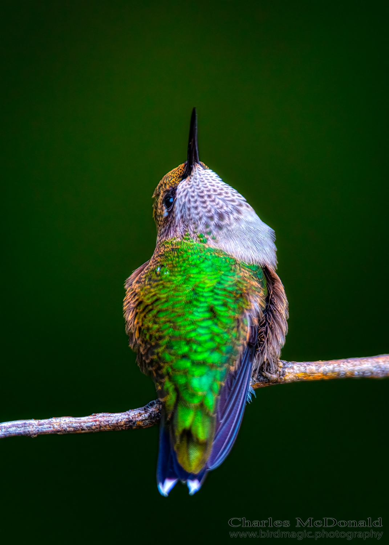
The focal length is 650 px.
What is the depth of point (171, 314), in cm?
13.0
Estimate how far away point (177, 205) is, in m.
0.147
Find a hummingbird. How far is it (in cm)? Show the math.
Position in the image: (202, 315)
Endpoints: (194, 108), (194, 492)
Size in the image = 492 − 108 = 384 px
Actual size ≈ 7.8 cm
Distance from the camera = focal length × actual size ÷ size in the image = 650 × 7.8 ÷ 384 = 13.2 cm
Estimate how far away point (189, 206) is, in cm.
14.5
